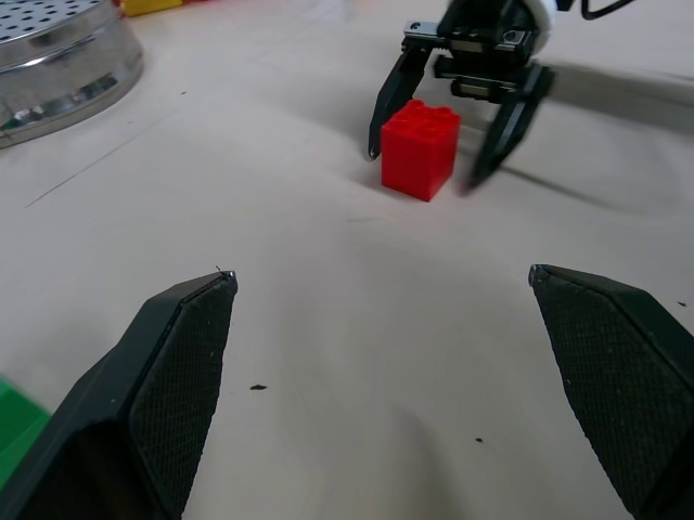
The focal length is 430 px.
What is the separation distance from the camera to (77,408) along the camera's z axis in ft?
0.19

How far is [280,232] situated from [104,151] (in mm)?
150

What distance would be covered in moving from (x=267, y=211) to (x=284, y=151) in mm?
57

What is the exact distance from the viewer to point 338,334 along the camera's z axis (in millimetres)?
169

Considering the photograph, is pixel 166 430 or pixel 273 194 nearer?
pixel 166 430

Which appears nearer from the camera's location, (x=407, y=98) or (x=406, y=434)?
(x=406, y=434)

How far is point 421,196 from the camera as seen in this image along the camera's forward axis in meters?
0.22

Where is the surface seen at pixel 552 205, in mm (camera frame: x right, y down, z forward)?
(104, -29, 216)

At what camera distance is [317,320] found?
17.4 cm

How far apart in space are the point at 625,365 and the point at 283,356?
119mm

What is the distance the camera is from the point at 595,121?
267 mm

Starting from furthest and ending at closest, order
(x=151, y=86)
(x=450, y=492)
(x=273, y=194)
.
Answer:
(x=151, y=86) > (x=273, y=194) > (x=450, y=492)

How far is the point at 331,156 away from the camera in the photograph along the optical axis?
256 mm

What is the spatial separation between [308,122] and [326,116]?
1.4cm

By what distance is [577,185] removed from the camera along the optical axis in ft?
0.74

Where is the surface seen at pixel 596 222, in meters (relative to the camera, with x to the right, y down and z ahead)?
(0.121, -0.019, 0.205)

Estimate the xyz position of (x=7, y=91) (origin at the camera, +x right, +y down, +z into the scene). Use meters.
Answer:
(-0.219, -0.110, 0.272)

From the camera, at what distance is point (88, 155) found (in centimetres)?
27.2

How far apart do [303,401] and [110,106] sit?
289 millimetres

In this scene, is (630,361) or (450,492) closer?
(630,361)

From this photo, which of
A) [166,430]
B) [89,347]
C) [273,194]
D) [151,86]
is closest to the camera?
[166,430]

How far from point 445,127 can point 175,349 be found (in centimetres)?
17.5

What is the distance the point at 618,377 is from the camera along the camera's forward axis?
7.1 centimetres
